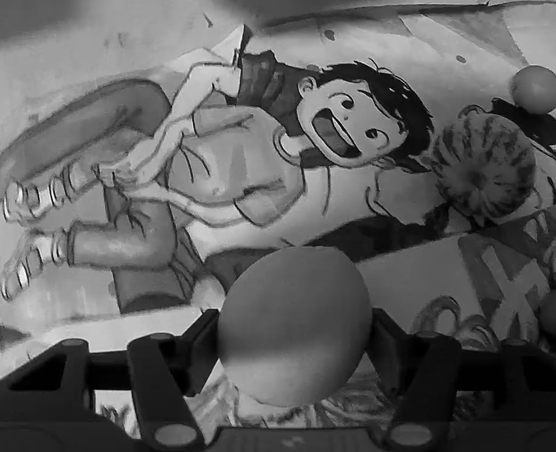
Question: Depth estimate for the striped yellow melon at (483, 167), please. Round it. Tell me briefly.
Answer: It's about 16cm away.

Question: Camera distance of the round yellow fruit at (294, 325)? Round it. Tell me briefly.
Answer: It's roughly 12cm from the lens.

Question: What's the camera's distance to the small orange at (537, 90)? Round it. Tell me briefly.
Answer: It's roughly 20cm from the lens.

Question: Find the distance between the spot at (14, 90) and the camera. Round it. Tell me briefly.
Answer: Roughly 20cm from the viewpoint.

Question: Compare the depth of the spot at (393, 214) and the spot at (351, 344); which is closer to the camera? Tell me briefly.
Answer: That's the spot at (351, 344).

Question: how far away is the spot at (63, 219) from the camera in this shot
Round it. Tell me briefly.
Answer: About 18cm from the camera.

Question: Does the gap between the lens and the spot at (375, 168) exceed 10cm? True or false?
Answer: true

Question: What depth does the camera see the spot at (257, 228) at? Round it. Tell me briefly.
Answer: Somewhere near 19cm.

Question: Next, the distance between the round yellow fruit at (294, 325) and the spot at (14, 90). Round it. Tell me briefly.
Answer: The distance is about 21cm.

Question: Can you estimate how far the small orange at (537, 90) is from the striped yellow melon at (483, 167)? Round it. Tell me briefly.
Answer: Looks like 10cm.

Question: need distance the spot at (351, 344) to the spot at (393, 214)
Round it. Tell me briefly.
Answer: Roughly 9cm.

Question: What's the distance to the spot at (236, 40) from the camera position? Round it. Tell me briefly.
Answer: Around 22cm.

